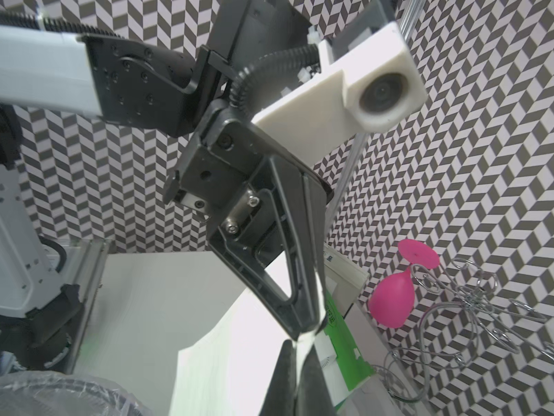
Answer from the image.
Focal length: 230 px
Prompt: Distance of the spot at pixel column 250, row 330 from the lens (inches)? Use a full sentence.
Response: Along the camera's viewing axis, the spot at pixel column 250, row 330 is 5.2 inches out.

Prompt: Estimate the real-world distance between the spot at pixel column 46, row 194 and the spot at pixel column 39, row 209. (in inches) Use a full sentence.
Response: The vector from the spot at pixel column 46, row 194 to the spot at pixel column 39, row 209 has a length of 1.9 inches.

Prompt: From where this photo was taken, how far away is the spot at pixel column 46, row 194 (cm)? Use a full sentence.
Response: The distance between the lens and the spot at pixel column 46, row 194 is 57.0 centimeters.

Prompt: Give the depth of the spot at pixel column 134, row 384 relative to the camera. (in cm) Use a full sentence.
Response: Along the camera's viewing axis, the spot at pixel column 134, row 384 is 7.3 centimeters out.

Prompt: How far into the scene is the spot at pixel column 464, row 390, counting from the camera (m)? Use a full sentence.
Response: Relative to the camera, the spot at pixel column 464, row 390 sits at a depth of 0.061 meters.

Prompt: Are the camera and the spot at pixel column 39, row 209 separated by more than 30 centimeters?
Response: Yes.

